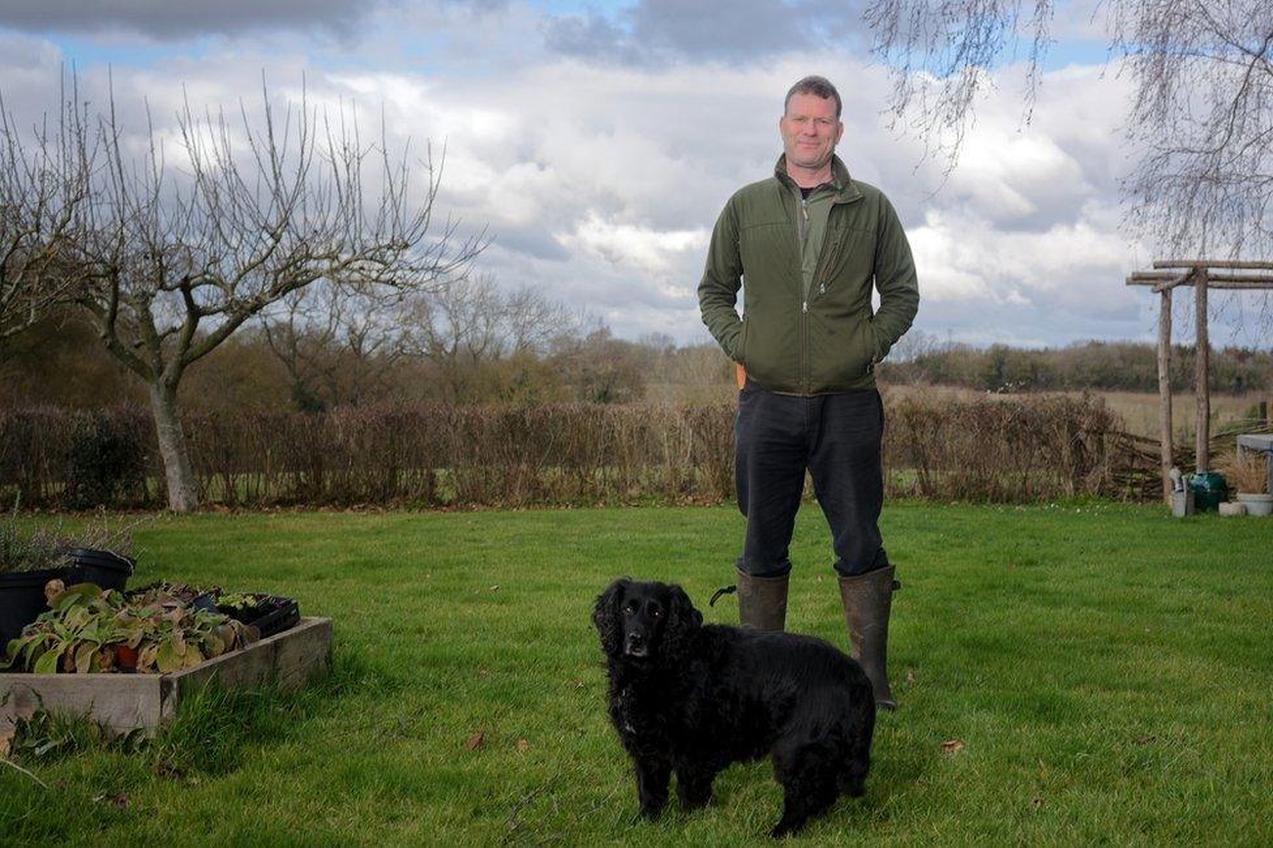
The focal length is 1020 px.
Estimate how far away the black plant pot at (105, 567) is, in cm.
497.7
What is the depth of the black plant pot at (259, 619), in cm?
479.3
